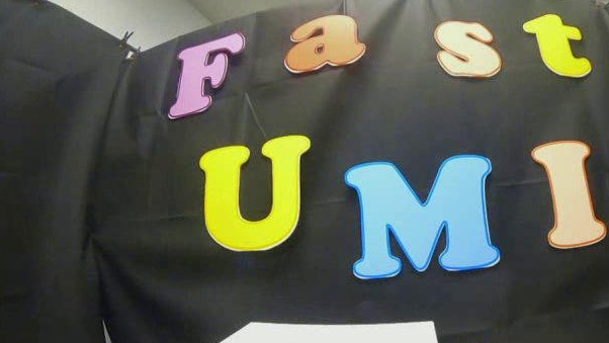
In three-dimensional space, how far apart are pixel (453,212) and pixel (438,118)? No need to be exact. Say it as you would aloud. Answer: twenty-seven centimetres
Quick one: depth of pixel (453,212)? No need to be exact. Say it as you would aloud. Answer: sixty-seven centimetres
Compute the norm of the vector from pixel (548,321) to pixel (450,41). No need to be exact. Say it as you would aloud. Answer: eighty-eight centimetres
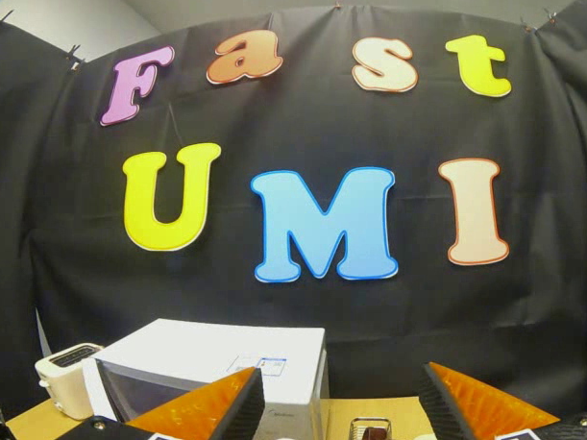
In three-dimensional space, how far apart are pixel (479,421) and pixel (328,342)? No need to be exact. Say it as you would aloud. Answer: sixty-five centimetres
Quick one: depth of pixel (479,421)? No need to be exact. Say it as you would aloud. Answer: seven centimetres
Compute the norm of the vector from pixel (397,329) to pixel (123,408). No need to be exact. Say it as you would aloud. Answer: sixty-five centimetres
